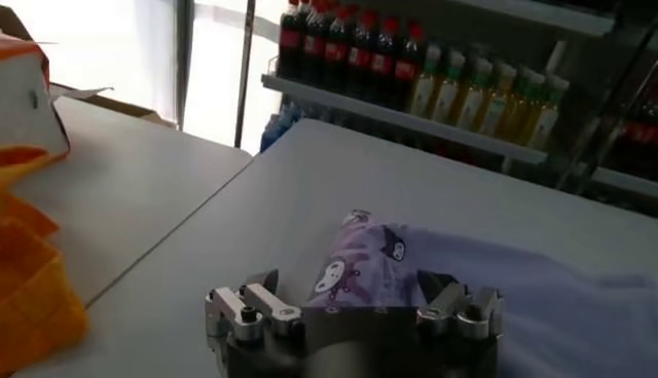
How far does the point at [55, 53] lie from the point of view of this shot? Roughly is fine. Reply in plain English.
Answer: Estimated at 1.9 m.
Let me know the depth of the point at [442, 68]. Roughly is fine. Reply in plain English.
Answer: Around 1.0 m.
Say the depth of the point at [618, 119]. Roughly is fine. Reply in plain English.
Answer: 0.8 m or so.
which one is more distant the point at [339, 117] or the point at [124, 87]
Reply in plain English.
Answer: The point at [124, 87] is further away.
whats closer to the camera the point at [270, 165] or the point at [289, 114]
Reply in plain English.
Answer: Going with the point at [270, 165].
